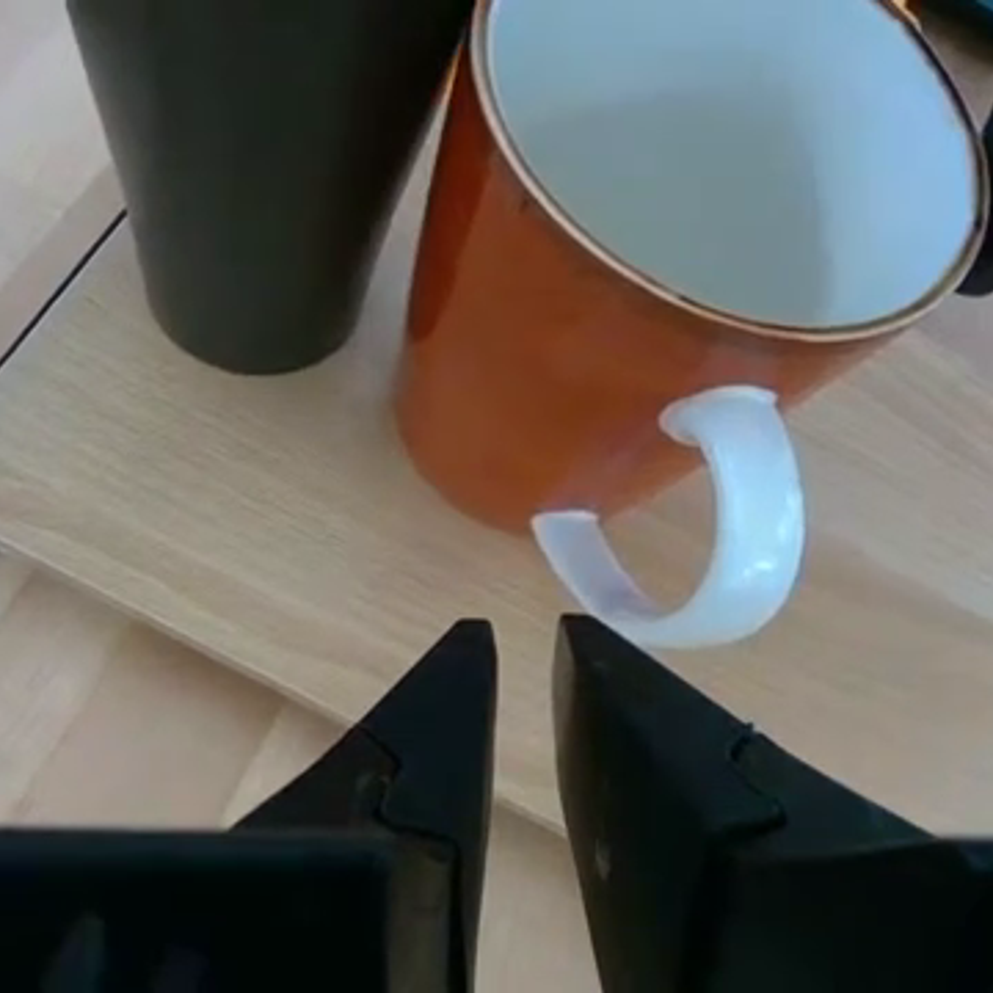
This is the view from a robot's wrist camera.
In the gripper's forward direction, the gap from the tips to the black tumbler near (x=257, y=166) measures 77 millimetres.
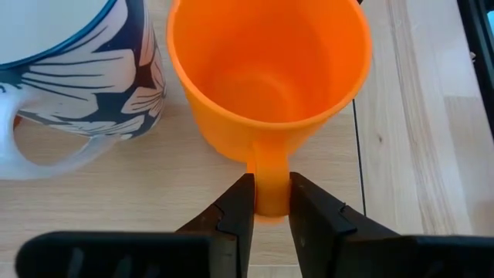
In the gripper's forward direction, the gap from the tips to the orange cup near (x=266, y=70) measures 91 millimetres.
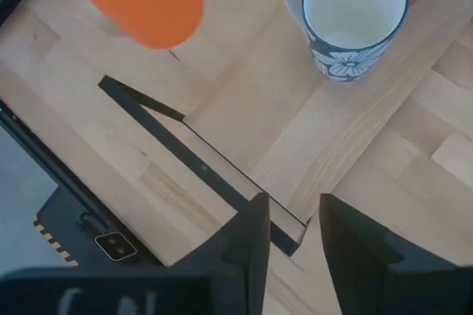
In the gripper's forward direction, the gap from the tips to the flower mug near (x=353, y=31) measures 157 millimetres.
